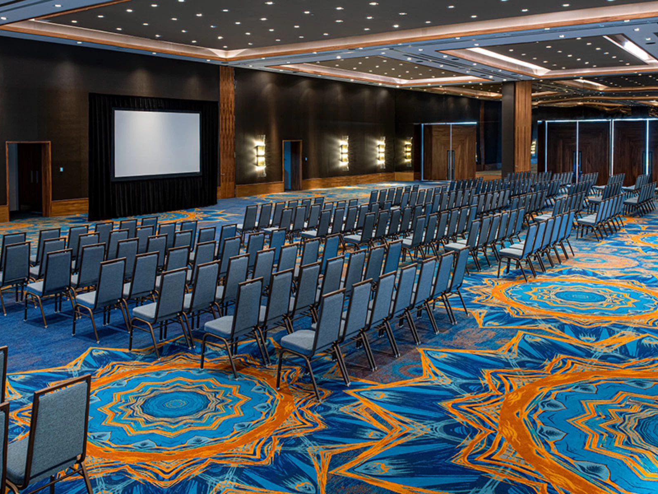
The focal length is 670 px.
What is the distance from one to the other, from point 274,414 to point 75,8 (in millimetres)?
10202

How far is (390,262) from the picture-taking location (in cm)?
758

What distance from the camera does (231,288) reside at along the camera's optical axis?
21.5ft

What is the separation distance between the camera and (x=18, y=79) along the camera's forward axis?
15.3m

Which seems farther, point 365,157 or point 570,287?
point 365,157

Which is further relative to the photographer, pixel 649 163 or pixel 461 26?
pixel 649 163

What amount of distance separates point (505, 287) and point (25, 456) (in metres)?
6.70

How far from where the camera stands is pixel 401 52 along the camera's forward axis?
1810cm

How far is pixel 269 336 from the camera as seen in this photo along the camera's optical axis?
6.50 meters

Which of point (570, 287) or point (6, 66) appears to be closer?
point (570, 287)

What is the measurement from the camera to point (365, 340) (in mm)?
5536

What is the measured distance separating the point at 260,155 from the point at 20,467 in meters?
20.2

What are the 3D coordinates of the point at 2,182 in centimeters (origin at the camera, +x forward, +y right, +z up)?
(1536, -757, 148)

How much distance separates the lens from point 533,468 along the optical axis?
383 centimetres

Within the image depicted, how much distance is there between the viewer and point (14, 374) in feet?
17.6

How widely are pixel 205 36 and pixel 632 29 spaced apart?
977 cm

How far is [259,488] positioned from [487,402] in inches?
77.8

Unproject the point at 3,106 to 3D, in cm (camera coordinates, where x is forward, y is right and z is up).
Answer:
(1512, -742, 319)

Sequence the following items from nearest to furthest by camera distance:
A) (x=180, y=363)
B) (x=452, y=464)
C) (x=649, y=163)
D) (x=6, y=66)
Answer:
(x=452, y=464), (x=180, y=363), (x=6, y=66), (x=649, y=163)

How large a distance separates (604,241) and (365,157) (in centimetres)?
1667

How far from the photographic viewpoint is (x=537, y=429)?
436cm

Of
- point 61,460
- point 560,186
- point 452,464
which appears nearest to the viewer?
point 61,460

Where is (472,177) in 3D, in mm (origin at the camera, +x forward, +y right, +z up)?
(30760, 6555, 3162)
